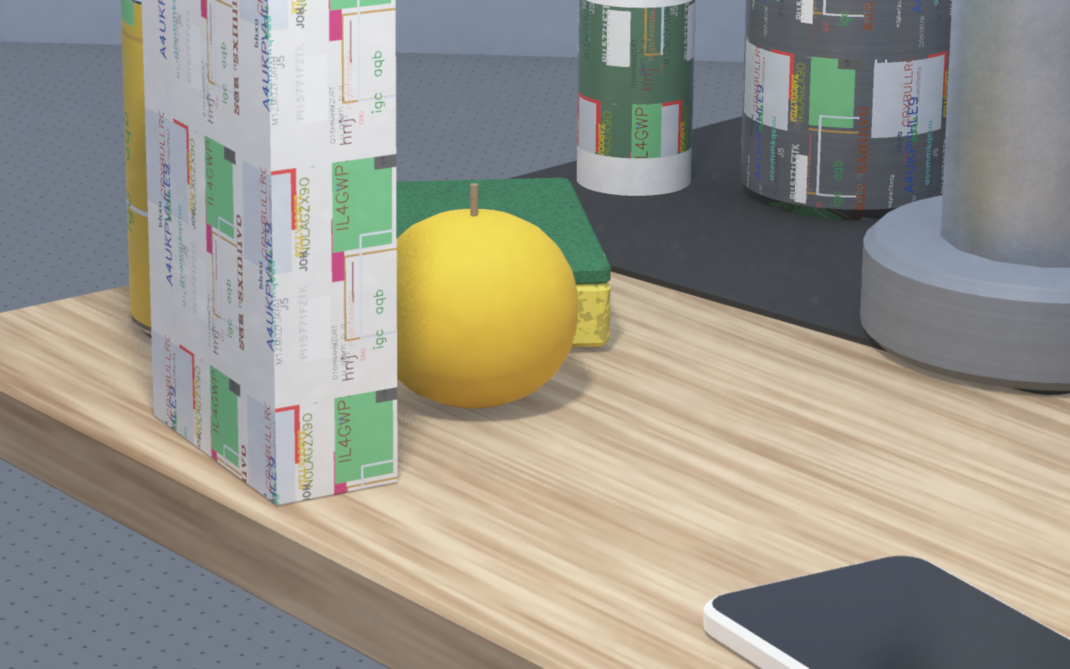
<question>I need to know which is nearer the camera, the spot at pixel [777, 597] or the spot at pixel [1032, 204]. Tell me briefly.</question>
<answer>The spot at pixel [777, 597].</answer>
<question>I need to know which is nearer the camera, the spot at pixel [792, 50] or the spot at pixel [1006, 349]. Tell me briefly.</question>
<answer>The spot at pixel [1006, 349].</answer>
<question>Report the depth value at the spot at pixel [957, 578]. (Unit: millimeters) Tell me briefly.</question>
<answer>About 897 millimetres from the camera.</answer>
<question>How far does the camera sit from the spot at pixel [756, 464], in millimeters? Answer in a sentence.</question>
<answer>The camera is 1003 millimetres from the spot at pixel [756, 464].</answer>
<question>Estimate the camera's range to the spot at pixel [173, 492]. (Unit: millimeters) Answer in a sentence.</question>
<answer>The depth is 994 millimetres.</answer>
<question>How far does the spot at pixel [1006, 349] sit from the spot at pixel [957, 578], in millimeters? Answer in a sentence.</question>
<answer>They're about 177 millimetres apart.</answer>
